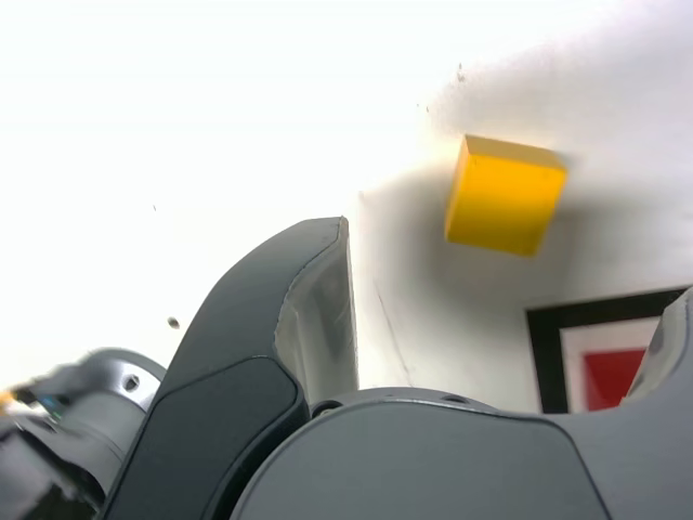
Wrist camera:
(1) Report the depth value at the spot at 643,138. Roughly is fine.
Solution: Roughly 19cm
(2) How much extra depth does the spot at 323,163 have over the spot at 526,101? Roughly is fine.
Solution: Roughly 3cm
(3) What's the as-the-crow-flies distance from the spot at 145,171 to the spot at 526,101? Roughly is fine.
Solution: Roughly 21cm
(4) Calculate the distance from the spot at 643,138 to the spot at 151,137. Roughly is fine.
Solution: Roughly 25cm
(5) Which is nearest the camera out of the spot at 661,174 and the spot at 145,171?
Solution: The spot at 661,174
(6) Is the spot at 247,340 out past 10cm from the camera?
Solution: No
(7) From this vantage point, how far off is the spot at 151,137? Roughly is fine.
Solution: Roughly 24cm
